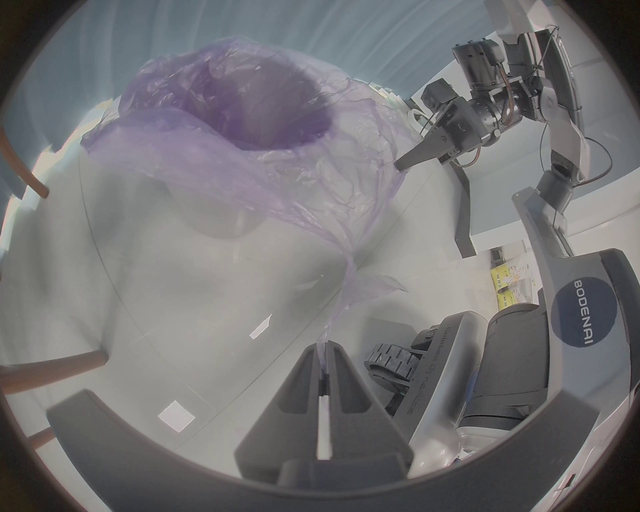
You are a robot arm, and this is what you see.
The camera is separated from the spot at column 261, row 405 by 24 cm.
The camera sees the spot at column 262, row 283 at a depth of 31 cm.
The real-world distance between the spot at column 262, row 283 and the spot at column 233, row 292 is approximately 5 cm.
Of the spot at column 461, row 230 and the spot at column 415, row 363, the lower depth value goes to the spot at column 415, row 363.
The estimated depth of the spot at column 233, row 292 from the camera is 28 cm.
